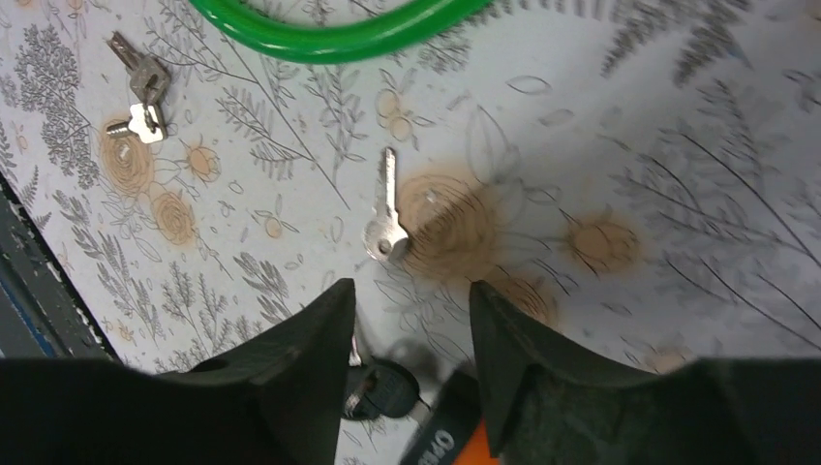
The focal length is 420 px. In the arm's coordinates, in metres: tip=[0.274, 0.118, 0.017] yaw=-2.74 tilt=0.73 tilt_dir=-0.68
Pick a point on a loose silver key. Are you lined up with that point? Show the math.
Loose silver key: pixel (387, 218)
Where the gripper would land if lowered vertically: (426, 277)
Error right in the image ≈ -0.016 m
Error up in the image ≈ 0.022 m
Image right, in the arm's axes = (cos(yaw), sin(yaw)) = (cos(-2.74), sin(-2.74)) = (-0.920, -0.391)
Image up, in the arm's axes = (-sin(yaw), cos(yaw)) = (0.391, -0.920)
Move = error right × image right + error up × image up = -0.016 × (-0.920, -0.391) + 0.022 × (0.391, -0.920) = (0.023, -0.014) m
New position = tip + move = (0.274, 0.118) + (0.023, -0.014) = (0.297, 0.104) m
Length of the move = √(0.023² + (-0.014)²) = 0.027 m
Lined up (within 0.02 m)? 0.027 ≥ 0.02, so no
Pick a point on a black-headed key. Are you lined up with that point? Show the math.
Black-headed key: pixel (384, 387)
Where the gripper would land if lowered vertically: (426, 277)
Error right in the image ≈ -0.011 m
Error up in the image ≈ -0.042 m
Image right, in the arm's axes = (cos(yaw), sin(yaw)) = (cos(-2.74), sin(-2.74)) = (-0.920, -0.391)
Image up, in the arm's axes = (-sin(yaw), cos(yaw)) = (0.391, -0.920)
Move = error right × image right + error up × image up = -0.011 × (-0.920, -0.391) + (-0.042) × (0.391, -0.920) = (-0.006, 0.043) m
New position = tip + move = (0.274, 0.118) + (-0.006, 0.043) = (0.268, 0.161) m
Length of the move = √((-0.006)² + 0.043²) = 0.043 m
Lined up (within 0.02 m)? 0.043 ≥ 0.02, so no
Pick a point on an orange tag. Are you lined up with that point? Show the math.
Orange tag: pixel (455, 439)
Where the gripper would land if lowered vertically: (426, 277)
Error right in the image ≈ 0.020 m
Error up in the image ≈ -0.051 m
Image right, in the arm's axes = (cos(yaw), sin(yaw)) = (cos(-2.74), sin(-2.74)) = (-0.920, -0.391)
Image up, in the arm's axes = (-sin(yaw), cos(yaw)) = (0.391, -0.920)
Move = error right × image right + error up × image up = 0.020 × (-0.920, -0.391) + (-0.051) × (0.391, -0.920) = (-0.038, 0.039) m
New position = tip + move = (0.274, 0.118) + (-0.038, 0.039) = (0.236, 0.157) m
Length of the move = √((-0.038)² + 0.039²) = 0.054 m
Lined up (within 0.02 m)? 0.054 ≥ 0.02, so no
